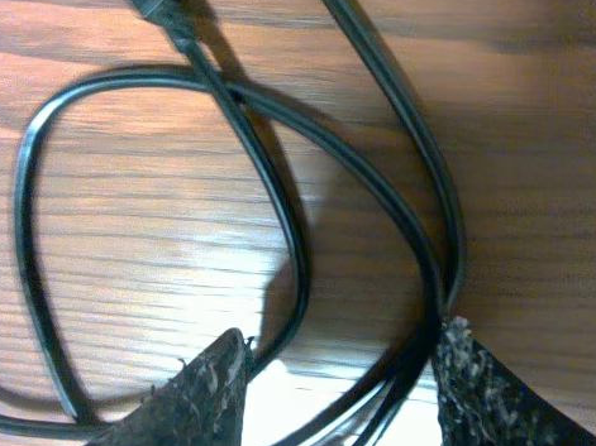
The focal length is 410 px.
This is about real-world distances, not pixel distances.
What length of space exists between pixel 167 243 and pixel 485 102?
0.09m

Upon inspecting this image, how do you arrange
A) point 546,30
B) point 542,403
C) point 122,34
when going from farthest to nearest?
point 122,34 → point 546,30 → point 542,403

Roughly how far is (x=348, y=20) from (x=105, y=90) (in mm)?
65

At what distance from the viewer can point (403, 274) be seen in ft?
0.32

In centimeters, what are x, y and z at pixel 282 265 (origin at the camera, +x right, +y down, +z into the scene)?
(-0.4, 1.1, 10.4)

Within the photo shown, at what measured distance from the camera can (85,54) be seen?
0.364 ft

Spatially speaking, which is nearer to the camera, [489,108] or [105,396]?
[489,108]

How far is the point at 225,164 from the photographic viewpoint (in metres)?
0.10

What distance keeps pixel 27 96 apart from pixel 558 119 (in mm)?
134

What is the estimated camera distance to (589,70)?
0.261ft

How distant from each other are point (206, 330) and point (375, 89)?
0.07 metres

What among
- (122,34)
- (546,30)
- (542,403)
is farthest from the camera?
(122,34)

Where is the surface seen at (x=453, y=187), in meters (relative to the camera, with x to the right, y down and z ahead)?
(0.035, -0.008, 0.089)

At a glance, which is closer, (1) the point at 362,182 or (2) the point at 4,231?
(1) the point at 362,182

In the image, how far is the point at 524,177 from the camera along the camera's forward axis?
0.282ft

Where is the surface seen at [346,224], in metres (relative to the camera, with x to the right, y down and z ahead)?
(0.012, 0.000, 0.098)

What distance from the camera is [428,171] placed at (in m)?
0.09

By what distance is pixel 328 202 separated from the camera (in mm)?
99

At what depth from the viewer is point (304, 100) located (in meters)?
0.10

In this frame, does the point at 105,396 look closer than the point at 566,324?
No

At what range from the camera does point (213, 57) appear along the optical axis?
3.99 inches

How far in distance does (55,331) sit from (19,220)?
3.4 cm
